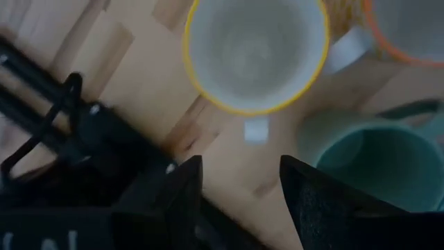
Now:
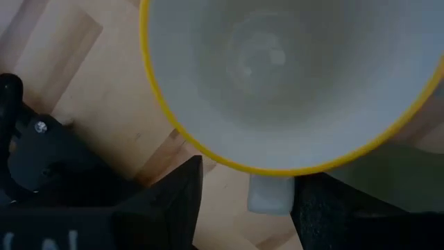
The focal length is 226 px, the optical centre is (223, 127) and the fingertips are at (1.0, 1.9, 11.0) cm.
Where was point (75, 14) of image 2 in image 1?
[113, 28]
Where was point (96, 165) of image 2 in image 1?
[133, 139]
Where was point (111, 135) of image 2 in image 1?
[143, 115]
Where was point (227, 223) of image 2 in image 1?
[231, 177]
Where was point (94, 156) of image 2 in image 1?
[132, 131]
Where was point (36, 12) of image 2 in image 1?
[86, 27]
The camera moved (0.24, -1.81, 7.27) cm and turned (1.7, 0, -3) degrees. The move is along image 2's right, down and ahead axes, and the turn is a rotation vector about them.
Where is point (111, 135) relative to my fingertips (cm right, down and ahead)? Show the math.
Match in image 1: (143, 115)
Lens distortion: small
Corrected for the turn = (143, 115) rotated by (-1.7, 0, 3) degrees = (144, 118)
Parallax in x = 144 - 111 = 33 px
Pixels from centre = 144 - 223 = -79 px
Depth = (focal length × move right - pixels from centre × move ahead) / parallax = (226 × 0.24 - (-79) × 7.27) / 33 = (54.24 - (-574.33)) / 33 = 628.57 / 33 = 19.0 cm
Right of the camera ≈ -9.6 cm
Down from the camera ≈ 0.7 cm
From the fingertips = (right, down, depth) - fingertips = (-9.6, 0.7, 19.0) - (1.0, 1.9, 11.0) = (-10.6, -1.2, 8.0) cm
Would the fingertips close on that exact spot? no
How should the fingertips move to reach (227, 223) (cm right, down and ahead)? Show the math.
Match in image 1: (231, 177)
Lens distortion: small
Corrected for the turn = (231, 177) rotated by (-1.7, 0, 3) degrees = (228, 184)
Parallax in y = 184 - 223 = -39 px
Pixels from centre = 184 - 127 = 57 px
Depth = (focal length × move down - pixels from centre × move ahead) / parallax = (226 × (-1.81) - 57 × 7.27) / (-39) = (-409.06 - 414.39) / (-39) = -823.45 / (-39) = 21.1 cm
Right of the camera ≈ 0.3 cm
Down from the camera ≈ 9.1 cm
From the fingertips = (right, down, depth) - fingertips = (0.3, 9.1, 21.1) - (1.0, 1.9, 11.0) = (-0.7, 7.2, 10.1) cm
Would the fingertips close on that exact spot? no
